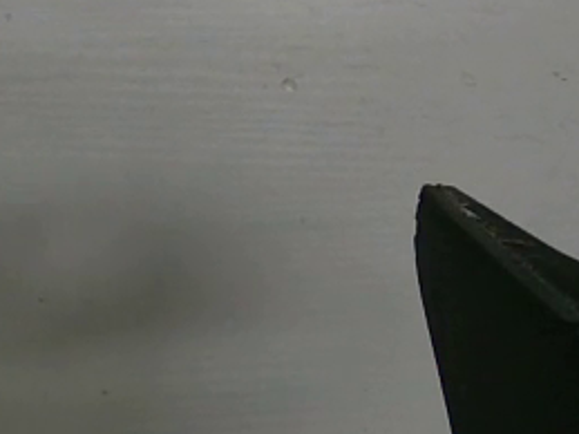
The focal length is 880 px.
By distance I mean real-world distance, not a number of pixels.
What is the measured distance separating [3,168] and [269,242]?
8.1 centimetres

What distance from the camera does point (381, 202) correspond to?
0.882 feet

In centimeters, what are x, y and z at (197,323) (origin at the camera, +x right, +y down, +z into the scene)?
(-2.8, 3.2, 27.0)

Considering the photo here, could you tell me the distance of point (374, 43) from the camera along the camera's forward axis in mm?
253

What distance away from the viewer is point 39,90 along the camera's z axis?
0.24m

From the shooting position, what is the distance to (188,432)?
28.1cm

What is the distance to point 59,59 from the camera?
23.7 centimetres

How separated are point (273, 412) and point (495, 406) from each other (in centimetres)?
17.6

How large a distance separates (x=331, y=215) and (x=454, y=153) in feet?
0.14

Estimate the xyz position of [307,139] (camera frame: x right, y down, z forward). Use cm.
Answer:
(0.5, -2.3, 25.8)

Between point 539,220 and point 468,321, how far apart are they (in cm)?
16.4

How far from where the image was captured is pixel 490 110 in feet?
0.87

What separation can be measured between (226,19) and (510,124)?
3.61 inches

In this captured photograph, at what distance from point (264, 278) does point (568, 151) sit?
0.10m

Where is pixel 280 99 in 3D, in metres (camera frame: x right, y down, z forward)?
(-0.003, -0.034, 0.253)

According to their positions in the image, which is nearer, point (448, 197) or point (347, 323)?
point (448, 197)

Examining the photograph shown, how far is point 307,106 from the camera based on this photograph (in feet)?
0.84

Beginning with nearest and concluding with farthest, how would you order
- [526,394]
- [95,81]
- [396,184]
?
[526,394], [95,81], [396,184]

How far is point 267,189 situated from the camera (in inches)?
10.26

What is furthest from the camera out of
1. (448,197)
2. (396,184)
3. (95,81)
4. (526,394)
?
(396,184)

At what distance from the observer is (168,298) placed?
266 mm

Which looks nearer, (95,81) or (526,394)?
(526,394)
